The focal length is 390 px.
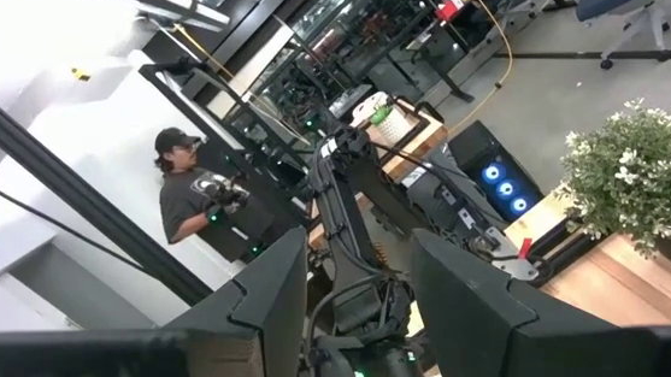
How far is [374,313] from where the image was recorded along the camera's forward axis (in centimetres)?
37.2

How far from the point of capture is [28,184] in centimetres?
348.2

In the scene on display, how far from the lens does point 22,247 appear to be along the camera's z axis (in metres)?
3.729

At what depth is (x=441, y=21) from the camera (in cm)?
401.6

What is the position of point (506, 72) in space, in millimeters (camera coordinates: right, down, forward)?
(1740, -1177, 3950)

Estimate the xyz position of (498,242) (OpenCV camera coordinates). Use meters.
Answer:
(0.321, 0.107, 0.778)

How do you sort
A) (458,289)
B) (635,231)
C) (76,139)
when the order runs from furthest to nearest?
(76,139)
(635,231)
(458,289)

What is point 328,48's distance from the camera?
468.9 cm

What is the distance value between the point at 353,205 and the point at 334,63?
14.539ft

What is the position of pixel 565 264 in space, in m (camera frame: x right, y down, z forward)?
(0.376, 0.124, 0.645)

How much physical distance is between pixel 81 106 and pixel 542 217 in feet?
13.976

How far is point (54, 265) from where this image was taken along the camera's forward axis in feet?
12.506

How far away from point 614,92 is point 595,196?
2438 millimetres

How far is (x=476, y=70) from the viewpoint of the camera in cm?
469.7

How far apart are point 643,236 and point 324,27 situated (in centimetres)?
465.7

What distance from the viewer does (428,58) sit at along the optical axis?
14.957 feet

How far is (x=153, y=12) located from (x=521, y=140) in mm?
2750

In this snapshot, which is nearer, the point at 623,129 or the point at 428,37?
the point at 623,129

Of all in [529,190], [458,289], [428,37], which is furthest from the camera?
[428,37]

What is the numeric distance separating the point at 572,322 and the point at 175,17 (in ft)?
11.245

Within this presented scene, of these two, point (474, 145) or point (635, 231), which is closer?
point (635, 231)

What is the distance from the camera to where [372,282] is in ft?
1.292
